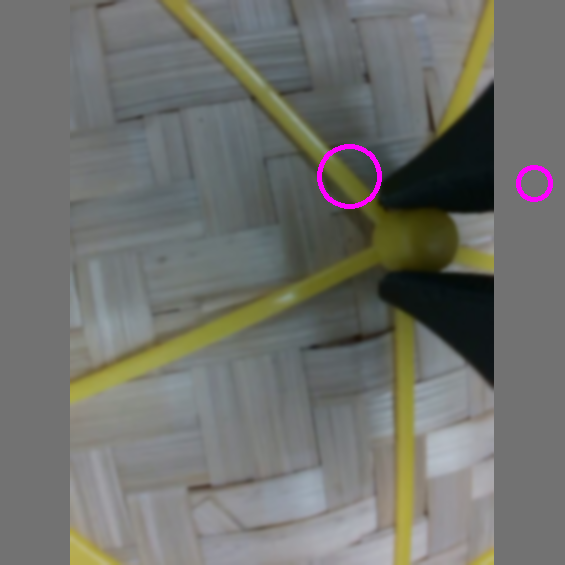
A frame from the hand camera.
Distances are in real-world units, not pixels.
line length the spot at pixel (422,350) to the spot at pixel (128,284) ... 7.5 cm
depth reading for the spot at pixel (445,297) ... 8.7 cm
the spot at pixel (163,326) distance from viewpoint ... 13.1 cm
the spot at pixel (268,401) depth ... 13.4 cm
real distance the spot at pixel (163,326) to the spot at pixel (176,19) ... 7.6 cm
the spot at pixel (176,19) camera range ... 12.9 cm
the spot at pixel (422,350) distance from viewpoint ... 13.5 cm
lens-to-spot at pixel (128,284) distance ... 12.9 cm
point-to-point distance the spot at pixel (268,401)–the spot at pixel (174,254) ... 4.3 cm
